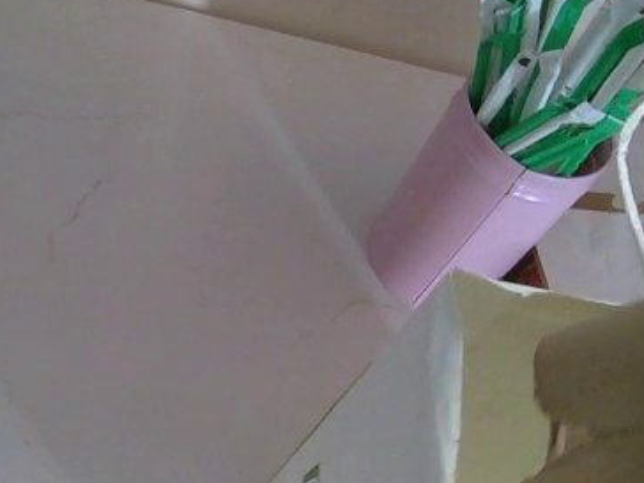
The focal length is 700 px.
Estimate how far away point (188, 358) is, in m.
0.468
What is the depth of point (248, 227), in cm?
53.4
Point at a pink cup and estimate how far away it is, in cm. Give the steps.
Location: (469, 209)
Opposite edges: (413, 165), (536, 242)
Apparent span = sqrt((536 - 413)^2 + (242 - 165)^2) = 145 px
True span: about 9.7 cm
Distance from the camera = focal length * true span / apparent span = 700 * 9.7 / 145 = 46.8 cm
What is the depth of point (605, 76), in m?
0.420
